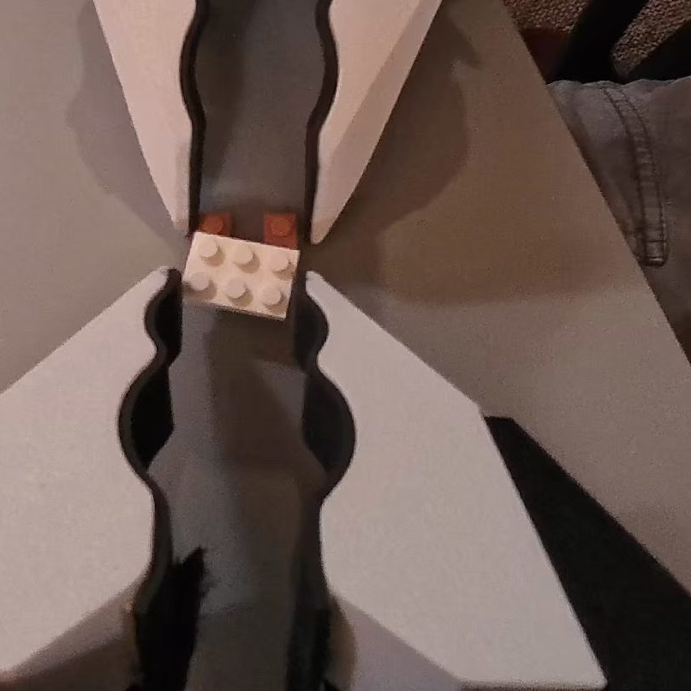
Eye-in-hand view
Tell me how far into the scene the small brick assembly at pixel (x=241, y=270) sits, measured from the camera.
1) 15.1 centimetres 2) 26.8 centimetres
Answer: 1)
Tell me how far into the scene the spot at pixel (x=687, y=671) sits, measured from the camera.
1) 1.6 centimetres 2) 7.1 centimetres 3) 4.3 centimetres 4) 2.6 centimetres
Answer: 2)
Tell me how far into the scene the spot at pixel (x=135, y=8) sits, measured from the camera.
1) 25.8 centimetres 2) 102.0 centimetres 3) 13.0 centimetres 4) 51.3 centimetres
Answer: 3)
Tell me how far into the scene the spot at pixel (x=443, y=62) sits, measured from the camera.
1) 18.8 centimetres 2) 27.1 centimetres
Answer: 1)
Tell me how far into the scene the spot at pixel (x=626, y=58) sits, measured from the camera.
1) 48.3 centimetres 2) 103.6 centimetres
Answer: 2)
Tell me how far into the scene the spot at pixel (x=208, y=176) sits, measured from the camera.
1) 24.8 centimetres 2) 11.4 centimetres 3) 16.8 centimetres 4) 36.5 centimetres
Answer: 3)
